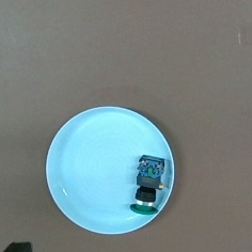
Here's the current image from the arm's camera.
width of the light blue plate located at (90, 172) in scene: 7.2 inches
